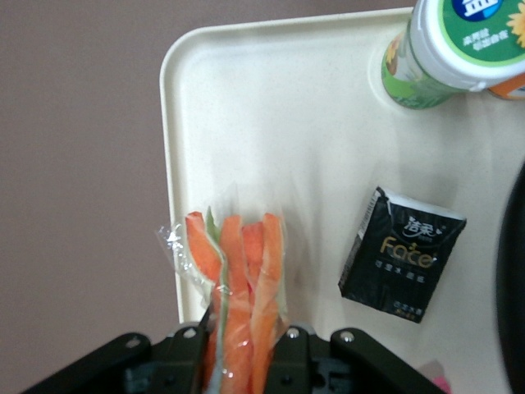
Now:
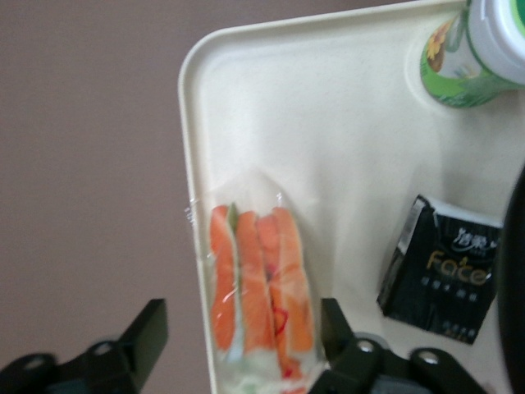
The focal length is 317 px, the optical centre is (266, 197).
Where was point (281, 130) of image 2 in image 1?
[254, 123]
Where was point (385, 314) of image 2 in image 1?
[343, 295]
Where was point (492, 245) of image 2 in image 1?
[438, 232]
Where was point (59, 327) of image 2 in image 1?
[38, 307]
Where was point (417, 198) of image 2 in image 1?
[376, 189]
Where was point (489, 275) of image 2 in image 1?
[434, 259]
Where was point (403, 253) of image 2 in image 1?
[361, 239]
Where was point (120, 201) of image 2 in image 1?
[101, 187]
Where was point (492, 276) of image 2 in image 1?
[437, 260]
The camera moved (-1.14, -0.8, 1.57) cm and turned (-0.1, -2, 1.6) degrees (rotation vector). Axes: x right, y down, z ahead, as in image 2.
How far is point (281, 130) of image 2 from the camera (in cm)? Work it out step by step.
Match in image 1: (254, 123)
Lens distortion: small
Corrected for the turn = (254, 123) rotated by (0.1, 2, -1.6) degrees = (263, 123)
Shift in x = 263 - 281 = -18 px
Pixels from centre = 263 - 266 = -3 px
Depth = (focal length · move right - pixels from centre · move ahead) / shift = (317 · (-1.14) - (-3) · 1.57) / (-18) = (-361.38 - (-4.71)) / (-18) = -356.67 / (-18) = 19.8 cm
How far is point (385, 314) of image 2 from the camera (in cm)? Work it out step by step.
Match in image 1: (343, 295)
Lens distortion: small
Corrected for the turn = (343, 295) rotated by (0.1, 2, -1.6) degrees = (358, 293)
Shift in x = 358 - 385 = -27 px
Pixels from centre = 358 - 266 = 92 px
Depth = (focal length · move right - pixels from centre · move ahead) / shift = (317 · (-1.14) - 92 · 1.57) / (-27) = (-361.38 - 144.44) / (-27) = -505.82 / (-27) = 18.7 cm
